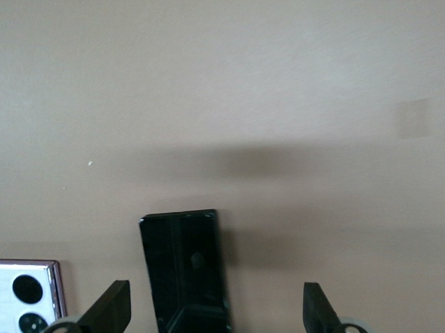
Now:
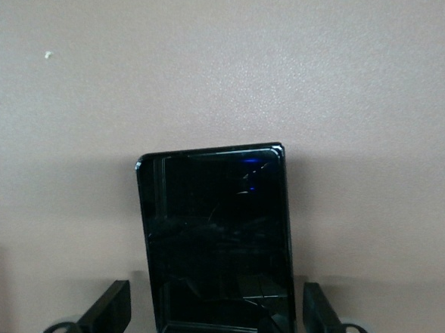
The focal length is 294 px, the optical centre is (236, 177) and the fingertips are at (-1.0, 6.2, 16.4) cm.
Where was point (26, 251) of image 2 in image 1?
[83, 265]
